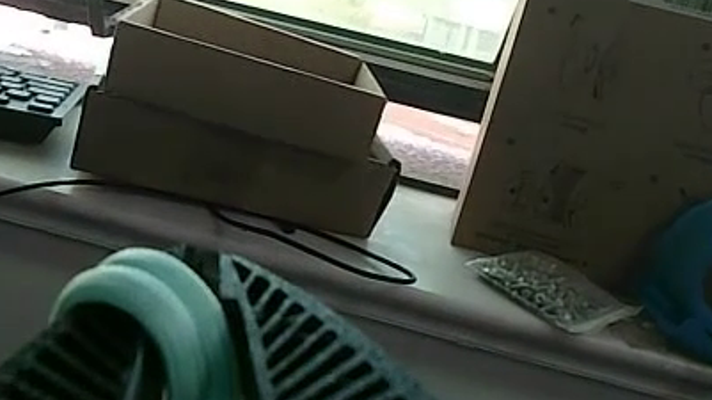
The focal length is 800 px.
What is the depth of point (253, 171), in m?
0.490
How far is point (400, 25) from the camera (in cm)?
91.4
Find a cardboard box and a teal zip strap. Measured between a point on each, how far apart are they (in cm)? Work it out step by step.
Cardboard box: at (134, 143), depth ≈ 48.1 cm
Teal zip strap: at (166, 312), depth ≈ 11.4 cm
Difference in the image plane ≈ 5.6 cm
Depth difference = 48.1 - 11.4 = 36.7 cm
Total distance = √(difference in the image plane² + depth difference²) = √(5.6² + 36.7²) = 37.1 cm
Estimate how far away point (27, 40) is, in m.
0.737
